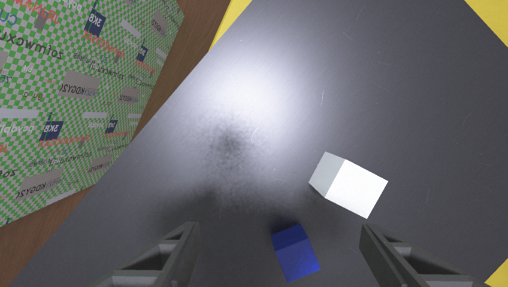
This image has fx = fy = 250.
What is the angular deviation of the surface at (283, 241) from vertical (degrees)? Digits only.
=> 0
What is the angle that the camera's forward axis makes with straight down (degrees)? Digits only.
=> 7
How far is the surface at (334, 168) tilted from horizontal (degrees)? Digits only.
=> 90
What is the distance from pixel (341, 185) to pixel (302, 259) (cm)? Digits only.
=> 7.9
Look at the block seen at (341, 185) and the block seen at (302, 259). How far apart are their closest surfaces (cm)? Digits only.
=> 4.1
